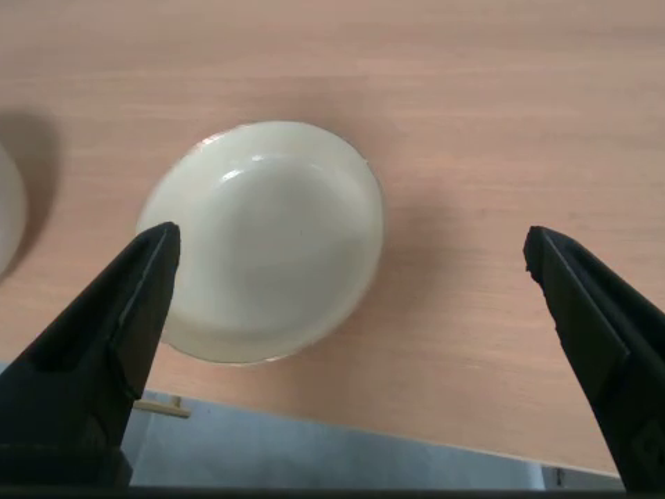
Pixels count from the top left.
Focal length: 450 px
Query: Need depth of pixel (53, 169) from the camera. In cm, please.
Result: 33.2 cm
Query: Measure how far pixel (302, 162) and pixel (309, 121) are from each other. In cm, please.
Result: 3.5 cm
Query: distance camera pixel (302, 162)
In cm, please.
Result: 28.2 cm
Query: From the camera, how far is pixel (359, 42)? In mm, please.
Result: 328 mm
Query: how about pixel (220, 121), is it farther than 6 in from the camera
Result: Yes
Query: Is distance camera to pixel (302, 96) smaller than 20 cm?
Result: No
